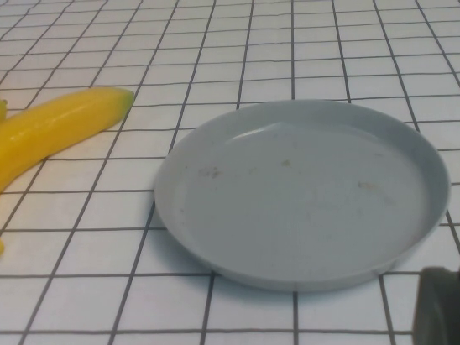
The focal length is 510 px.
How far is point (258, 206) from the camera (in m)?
0.337
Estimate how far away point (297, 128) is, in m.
0.402
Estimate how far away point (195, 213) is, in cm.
33.4
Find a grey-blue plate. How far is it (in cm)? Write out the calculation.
Position in the image: (302, 189)
Edges: (154, 195), (449, 195)
Apparent span = 449 − 154 = 295 px
Physical span ≈ 18.3 cm
Distance from the camera = focal length × physical span ÷ apparent span = 510 × 18.3 ÷ 295 = 31.6 cm
